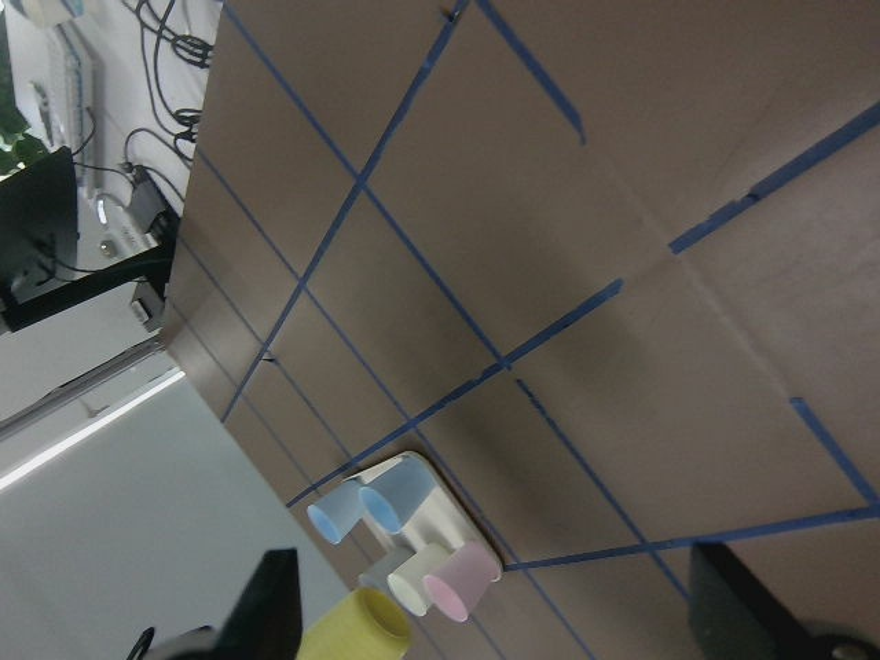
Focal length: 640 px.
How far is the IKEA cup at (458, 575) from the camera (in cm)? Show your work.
Real size ≈ 4.8 cm
Opposite edges: (445, 562), (480, 597)
Size in the image = √((480 − 445)² + (597 − 562)²) = 49 px
Distance = focal length × real size ÷ size in the image = 640 × 4.8 ÷ 49 = 62.7 cm
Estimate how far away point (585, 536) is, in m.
0.550
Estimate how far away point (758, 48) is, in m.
0.345
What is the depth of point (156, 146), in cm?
132.9
